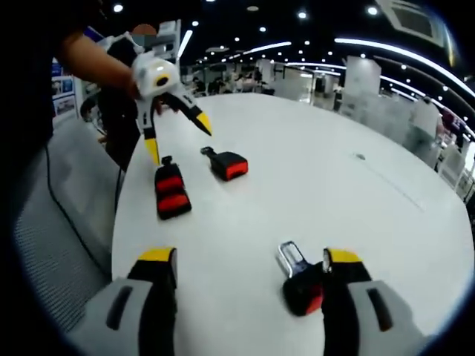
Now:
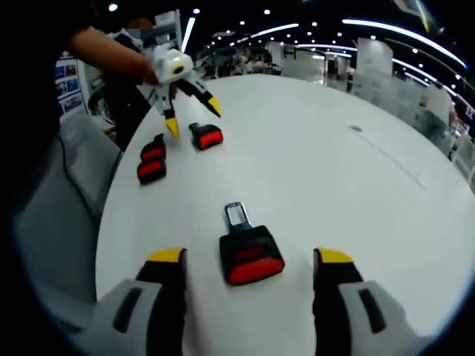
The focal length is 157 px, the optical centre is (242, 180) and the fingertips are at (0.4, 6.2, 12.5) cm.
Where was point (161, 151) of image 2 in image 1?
[179, 180]
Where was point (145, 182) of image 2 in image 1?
[165, 217]
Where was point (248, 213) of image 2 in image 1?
[301, 251]
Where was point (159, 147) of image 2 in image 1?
[176, 175]
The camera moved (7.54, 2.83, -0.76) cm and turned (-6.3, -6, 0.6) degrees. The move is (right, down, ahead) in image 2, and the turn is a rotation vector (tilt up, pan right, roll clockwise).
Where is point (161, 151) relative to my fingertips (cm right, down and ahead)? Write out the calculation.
Match in image 1: (179, 180)
Lens distortion: too large to triangulate
Depth by eye ~ 26.7 cm
Right of the camera ~ -15.6 cm
Down from the camera ~ -5.6 cm
From the fingertips = (right, down, depth) - fingertips = (-15.6, -5.6, 26.7) - (0.4, 6.2, 12.5) = (-16.0, -11.8, 14.2) cm
Between the fingers? no
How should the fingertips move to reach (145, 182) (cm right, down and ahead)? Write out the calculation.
Match in image 1: (165, 217)
Lens distortion: too large to triangulate
Depth by eye ~ 22.8 cm
Right of the camera ~ -16.5 cm
Down from the camera ~ 0.2 cm
From the fingertips = (right, down, depth) - fingertips = (-16.5, 0.2, 22.8) - (0.4, 6.2, 12.5) = (-16.9, -6.0, 10.3) cm
Between the fingers? no
